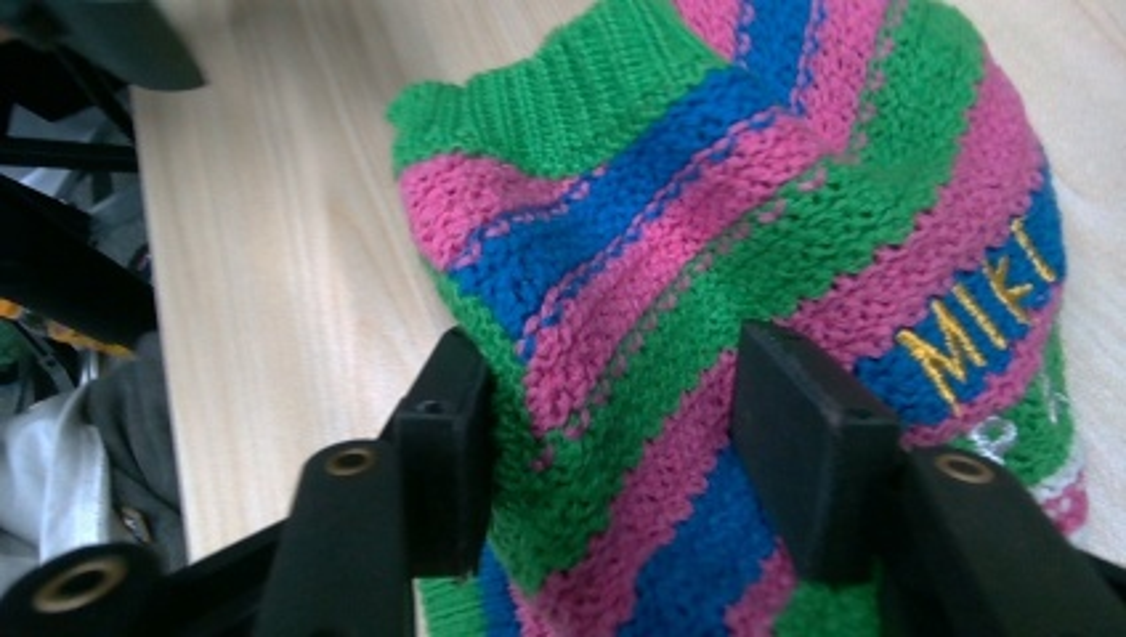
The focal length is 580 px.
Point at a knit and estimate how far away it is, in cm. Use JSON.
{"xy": [739, 160], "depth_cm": 9.1}
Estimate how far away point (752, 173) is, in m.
0.09
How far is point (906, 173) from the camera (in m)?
0.09
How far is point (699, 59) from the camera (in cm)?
10.0
